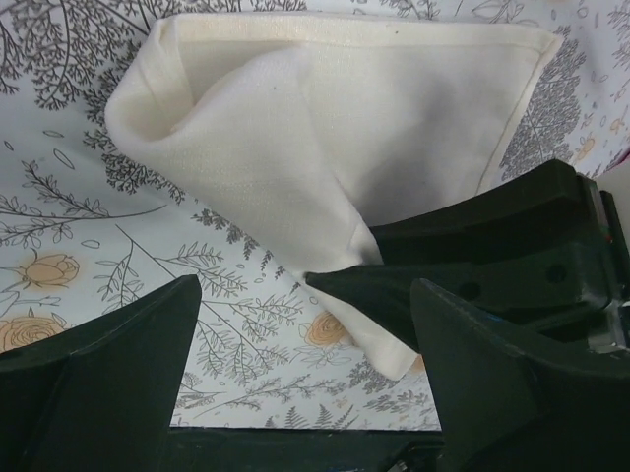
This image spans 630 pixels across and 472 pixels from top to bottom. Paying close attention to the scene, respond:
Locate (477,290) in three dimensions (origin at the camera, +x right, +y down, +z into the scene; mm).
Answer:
(71, 21, 160)

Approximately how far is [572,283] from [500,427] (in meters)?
0.07

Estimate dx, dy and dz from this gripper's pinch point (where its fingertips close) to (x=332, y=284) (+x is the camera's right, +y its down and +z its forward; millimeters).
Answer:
(14, 5, 47)

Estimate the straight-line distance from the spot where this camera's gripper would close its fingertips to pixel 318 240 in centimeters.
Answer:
3.3

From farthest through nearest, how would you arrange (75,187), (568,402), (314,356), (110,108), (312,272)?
(314,356) > (312,272) > (75,187) > (110,108) > (568,402)

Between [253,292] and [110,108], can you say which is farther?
[253,292]

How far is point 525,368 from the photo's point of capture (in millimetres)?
72

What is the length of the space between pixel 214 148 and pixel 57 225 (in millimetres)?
75

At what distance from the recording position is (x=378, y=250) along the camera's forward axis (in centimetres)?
19.6

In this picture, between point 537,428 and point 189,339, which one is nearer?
point 537,428

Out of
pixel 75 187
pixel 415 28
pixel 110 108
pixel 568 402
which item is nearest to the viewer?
pixel 568 402

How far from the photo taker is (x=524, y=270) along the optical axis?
146 mm

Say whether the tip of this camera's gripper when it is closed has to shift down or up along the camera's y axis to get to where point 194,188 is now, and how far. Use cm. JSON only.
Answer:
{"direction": "up", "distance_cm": 3.7}

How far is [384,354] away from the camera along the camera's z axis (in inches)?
9.92

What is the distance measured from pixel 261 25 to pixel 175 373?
126 mm

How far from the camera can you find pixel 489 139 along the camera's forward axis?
23.0 centimetres

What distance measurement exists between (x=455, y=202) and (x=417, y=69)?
0.10 meters

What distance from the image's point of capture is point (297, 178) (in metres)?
0.15

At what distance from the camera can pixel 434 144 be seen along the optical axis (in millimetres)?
213

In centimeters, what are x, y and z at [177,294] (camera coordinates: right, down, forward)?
(-4.3, 1.8, 12.6)

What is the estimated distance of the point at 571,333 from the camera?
14.4cm

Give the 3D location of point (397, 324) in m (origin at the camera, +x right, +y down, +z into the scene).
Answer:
(0.046, 0.043, 0.195)

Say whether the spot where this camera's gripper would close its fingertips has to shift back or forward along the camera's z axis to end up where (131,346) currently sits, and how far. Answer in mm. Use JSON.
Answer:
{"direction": "back", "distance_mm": 56}

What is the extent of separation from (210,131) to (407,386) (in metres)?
0.35

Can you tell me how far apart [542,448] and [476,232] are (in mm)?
116

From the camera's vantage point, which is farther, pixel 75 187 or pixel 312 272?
pixel 312 272

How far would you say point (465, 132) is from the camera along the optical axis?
0.718 ft
